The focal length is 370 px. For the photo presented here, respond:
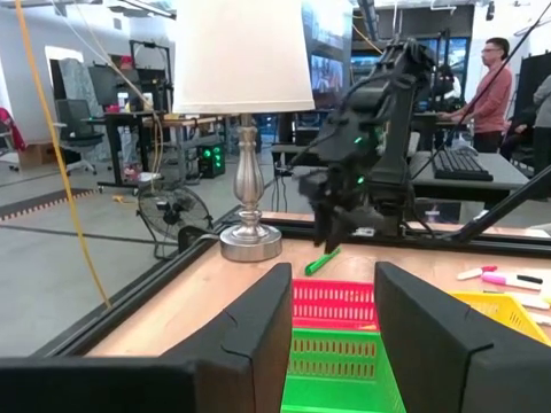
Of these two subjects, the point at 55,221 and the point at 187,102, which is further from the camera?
the point at 55,221

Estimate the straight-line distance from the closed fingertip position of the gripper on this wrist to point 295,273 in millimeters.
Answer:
655

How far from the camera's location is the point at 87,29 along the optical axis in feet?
17.574

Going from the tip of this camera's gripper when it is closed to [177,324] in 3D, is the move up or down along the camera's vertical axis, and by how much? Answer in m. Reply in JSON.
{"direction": "down", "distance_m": 0.160}

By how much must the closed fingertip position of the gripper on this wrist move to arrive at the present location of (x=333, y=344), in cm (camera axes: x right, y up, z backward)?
(4.8, -13.1, -29.2)

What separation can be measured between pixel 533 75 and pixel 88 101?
4.974m

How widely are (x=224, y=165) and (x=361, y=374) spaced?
4966mm

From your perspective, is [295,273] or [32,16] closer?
[295,273]

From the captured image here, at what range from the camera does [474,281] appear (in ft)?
2.214

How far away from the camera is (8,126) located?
5.139 meters

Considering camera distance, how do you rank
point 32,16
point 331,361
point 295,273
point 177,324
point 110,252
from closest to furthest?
point 331,361
point 177,324
point 295,273
point 110,252
point 32,16

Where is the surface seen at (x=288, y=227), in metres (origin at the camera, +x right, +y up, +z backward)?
(0.036, -0.056, -0.978)

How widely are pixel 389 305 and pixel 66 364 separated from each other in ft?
0.237

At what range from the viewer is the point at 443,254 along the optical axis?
799 millimetres

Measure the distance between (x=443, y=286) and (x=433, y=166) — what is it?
0.836 metres

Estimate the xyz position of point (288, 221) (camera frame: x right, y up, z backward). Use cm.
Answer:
(3.8, -4.3, -102.6)

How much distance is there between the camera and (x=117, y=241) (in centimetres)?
325.6

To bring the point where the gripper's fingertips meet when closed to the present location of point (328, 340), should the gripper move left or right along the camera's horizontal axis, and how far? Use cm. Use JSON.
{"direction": "right", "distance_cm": 4.3}

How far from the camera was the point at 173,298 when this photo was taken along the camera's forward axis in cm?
65.1

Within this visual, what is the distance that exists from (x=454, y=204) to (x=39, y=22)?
587.4 cm

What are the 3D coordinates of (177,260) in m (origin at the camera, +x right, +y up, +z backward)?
(-0.198, -0.111, -0.765)

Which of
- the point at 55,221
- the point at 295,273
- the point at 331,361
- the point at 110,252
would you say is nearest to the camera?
the point at 331,361

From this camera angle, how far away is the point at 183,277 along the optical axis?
28.82 inches

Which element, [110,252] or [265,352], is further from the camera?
[110,252]

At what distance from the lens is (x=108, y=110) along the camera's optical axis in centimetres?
433.5

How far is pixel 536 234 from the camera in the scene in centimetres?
85.4

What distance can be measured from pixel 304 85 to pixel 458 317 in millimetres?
678
